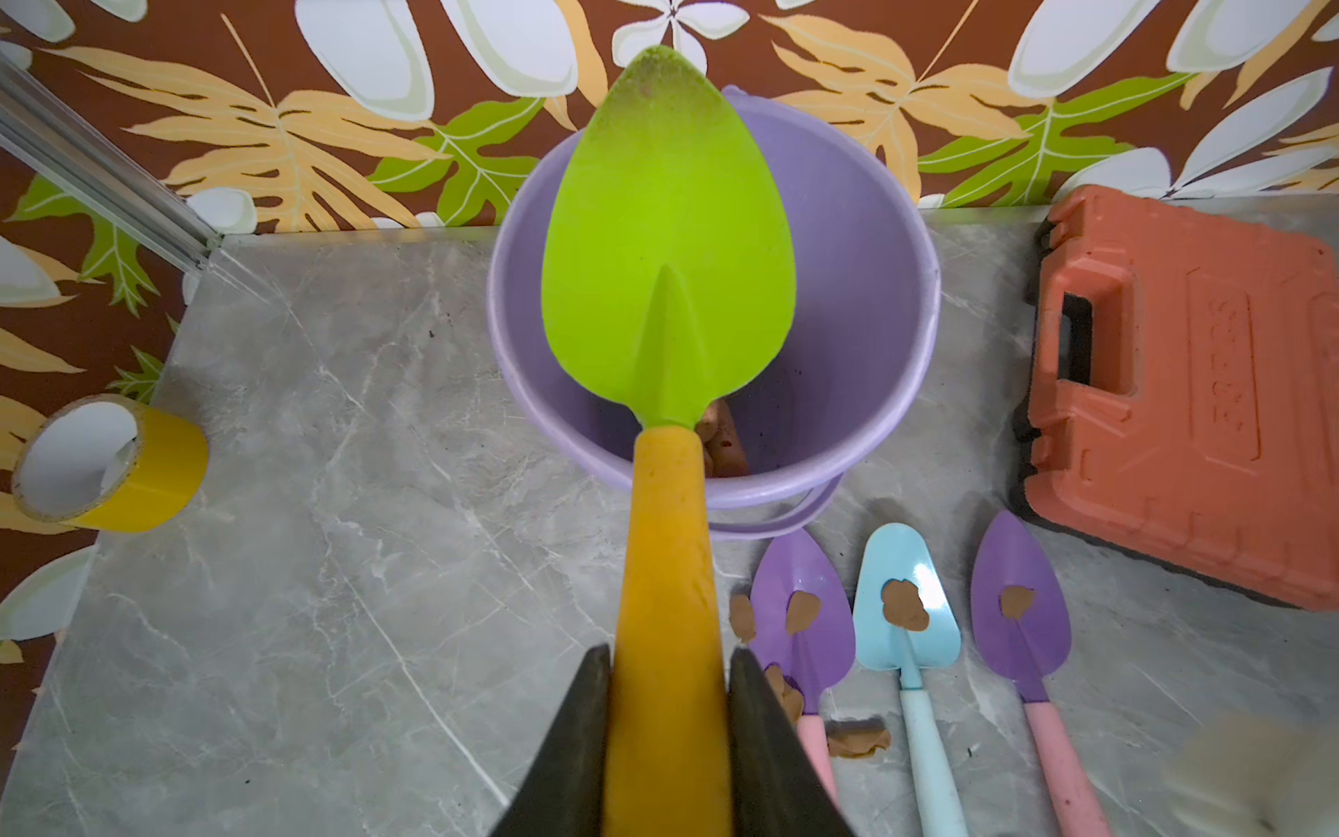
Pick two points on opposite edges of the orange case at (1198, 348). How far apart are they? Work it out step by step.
Actual size ≈ 26.3 cm
Opposite edges: (1177, 565), (1212, 215)
Apparent size = √((1212 - 1177)² + (565 - 215)²) = 352 px
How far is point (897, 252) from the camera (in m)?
0.225
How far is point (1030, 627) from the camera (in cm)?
32.1
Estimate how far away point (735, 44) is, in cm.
33.4
